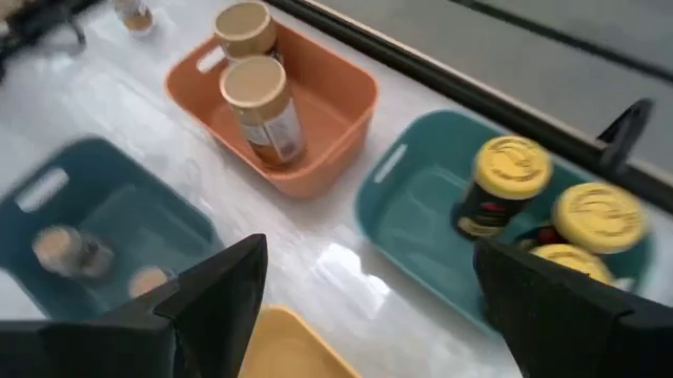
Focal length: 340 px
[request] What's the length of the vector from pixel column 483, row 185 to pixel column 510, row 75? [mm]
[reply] ~1452 millimeters.
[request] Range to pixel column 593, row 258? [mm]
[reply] ~215 millimeters.
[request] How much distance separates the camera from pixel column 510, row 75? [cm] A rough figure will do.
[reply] ~146 centimeters.
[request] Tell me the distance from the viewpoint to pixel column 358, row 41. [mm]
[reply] ~464 millimeters.
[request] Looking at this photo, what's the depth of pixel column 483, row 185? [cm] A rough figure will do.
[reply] ~25 centimeters.
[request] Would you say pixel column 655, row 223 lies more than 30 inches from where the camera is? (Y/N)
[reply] N.
